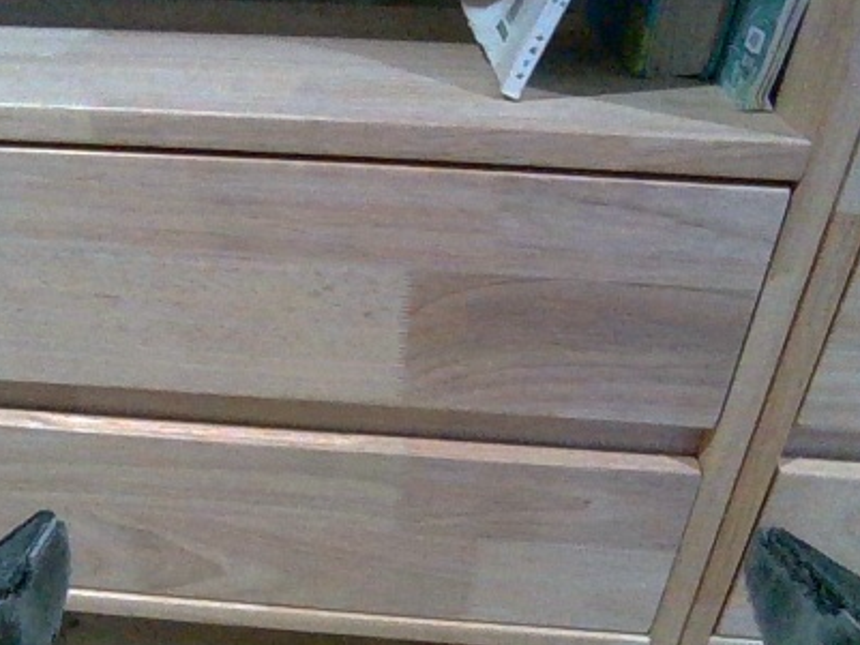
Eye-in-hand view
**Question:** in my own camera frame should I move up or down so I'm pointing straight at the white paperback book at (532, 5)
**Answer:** up

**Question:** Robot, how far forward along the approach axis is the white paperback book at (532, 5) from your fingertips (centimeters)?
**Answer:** 37.5

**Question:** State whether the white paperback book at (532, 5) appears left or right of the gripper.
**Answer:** right

